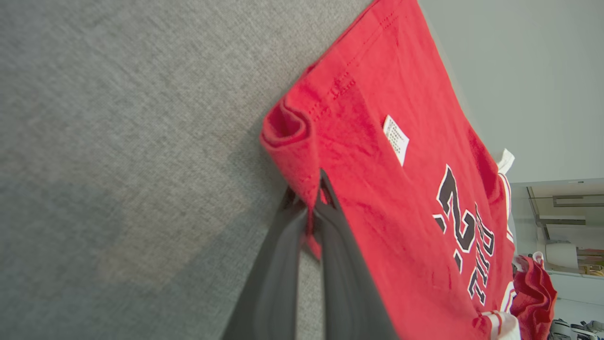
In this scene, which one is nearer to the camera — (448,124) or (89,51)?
(89,51)

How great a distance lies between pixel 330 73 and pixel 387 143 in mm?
52

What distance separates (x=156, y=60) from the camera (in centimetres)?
8.0

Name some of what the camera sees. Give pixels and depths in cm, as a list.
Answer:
- garment [401,189]: 14.3 cm

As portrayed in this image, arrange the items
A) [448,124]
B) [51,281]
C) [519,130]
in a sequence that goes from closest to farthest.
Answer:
[51,281] < [448,124] < [519,130]

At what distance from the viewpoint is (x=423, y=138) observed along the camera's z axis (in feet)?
0.603

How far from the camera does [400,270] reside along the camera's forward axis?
0.150m

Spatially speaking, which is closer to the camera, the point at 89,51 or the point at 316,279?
the point at 89,51

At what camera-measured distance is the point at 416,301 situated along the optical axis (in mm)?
161

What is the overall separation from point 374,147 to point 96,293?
13.4cm

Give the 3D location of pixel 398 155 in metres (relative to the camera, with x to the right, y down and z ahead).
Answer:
(0.066, -0.005, 0.157)

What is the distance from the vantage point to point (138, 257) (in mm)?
77

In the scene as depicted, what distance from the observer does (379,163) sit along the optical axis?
0.442ft

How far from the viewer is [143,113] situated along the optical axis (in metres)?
0.077

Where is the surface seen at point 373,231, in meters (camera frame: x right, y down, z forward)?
(0.042, 0.040, 0.135)

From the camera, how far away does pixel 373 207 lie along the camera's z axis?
13.2 cm

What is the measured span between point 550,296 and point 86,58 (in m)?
0.539
